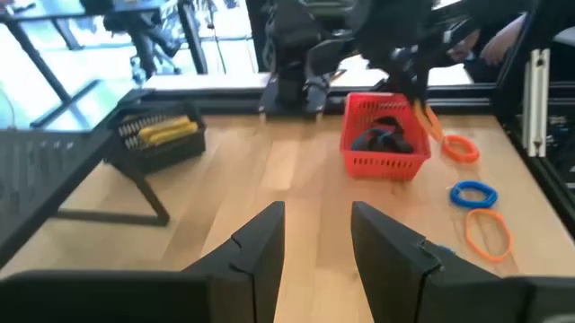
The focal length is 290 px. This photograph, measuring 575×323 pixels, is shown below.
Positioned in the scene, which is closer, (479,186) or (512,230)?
(512,230)

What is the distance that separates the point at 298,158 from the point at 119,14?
6.019 feet

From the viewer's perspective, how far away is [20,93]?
8.936ft

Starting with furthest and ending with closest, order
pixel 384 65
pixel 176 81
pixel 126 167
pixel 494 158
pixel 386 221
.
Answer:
pixel 176 81, pixel 494 158, pixel 126 167, pixel 384 65, pixel 386 221

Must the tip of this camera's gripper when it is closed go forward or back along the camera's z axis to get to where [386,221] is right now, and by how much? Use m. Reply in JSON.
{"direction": "back", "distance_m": 0.022}

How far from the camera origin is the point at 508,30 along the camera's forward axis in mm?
443

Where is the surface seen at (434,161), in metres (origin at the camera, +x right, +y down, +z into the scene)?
(0.213, -0.004, 0.428)

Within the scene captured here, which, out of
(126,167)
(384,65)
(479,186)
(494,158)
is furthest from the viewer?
(494,158)

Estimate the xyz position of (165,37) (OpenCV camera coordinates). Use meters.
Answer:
(-0.995, -1.018, 2.309)

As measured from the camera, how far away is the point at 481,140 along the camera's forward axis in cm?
45.3

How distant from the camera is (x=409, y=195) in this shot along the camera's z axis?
0.39m

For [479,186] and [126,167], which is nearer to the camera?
[126,167]

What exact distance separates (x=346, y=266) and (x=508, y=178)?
0.26 m

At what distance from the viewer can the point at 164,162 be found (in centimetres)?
46.6

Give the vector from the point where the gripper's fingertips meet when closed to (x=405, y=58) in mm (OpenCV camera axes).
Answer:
(101, -121, 169)

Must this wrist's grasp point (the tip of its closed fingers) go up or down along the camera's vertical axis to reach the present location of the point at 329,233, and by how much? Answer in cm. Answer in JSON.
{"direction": "down", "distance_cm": 6.6}

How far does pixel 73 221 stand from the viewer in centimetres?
41.2

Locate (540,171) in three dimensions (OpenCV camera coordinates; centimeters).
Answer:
(33.9, 1.0, 38.9)

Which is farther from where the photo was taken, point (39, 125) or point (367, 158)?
point (39, 125)

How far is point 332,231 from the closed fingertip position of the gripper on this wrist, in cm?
26.0

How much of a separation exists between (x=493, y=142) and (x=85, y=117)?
2739mm

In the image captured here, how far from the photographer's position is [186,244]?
0.36m

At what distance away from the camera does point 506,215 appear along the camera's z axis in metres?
0.35

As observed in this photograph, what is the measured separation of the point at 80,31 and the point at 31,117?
4.755ft

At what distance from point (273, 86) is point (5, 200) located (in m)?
0.44

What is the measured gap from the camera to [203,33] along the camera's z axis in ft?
7.08

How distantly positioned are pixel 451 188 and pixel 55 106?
3134mm
